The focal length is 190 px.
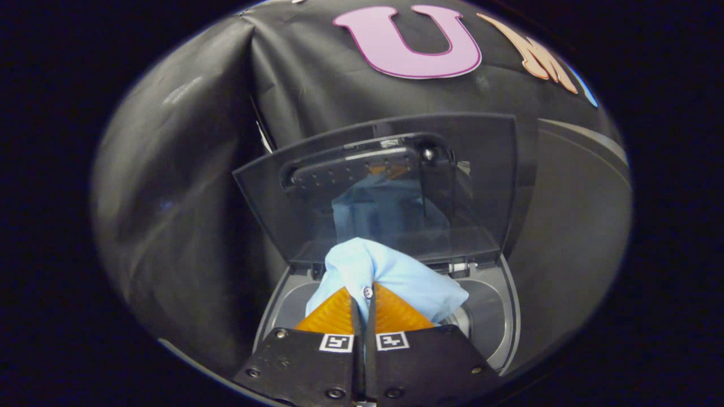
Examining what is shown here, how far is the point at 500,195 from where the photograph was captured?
0.176 metres

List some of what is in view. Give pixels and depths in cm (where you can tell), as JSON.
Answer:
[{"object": "light blue shirt", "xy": [390, 272]}, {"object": "washing machine", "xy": [498, 316], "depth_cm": 16.7}]

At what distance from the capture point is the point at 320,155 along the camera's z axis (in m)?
0.179

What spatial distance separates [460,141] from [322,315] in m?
0.195

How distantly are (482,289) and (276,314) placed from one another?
0.331 meters

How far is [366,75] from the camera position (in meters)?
0.291

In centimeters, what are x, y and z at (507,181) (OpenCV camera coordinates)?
(15.7, -3.8, 16.3)

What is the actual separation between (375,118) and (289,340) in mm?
423

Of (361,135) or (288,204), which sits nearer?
(361,135)

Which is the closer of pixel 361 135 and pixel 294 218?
pixel 361 135

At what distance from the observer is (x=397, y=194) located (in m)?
0.198

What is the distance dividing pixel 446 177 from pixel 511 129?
97 mm

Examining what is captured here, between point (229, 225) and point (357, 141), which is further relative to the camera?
point (229, 225)

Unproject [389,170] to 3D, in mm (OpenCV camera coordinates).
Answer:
(23, -46, 180)

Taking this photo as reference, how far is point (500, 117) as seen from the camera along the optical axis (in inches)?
4.74

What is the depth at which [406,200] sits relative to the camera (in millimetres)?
203

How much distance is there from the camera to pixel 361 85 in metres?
0.309

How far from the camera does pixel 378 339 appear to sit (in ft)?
0.207
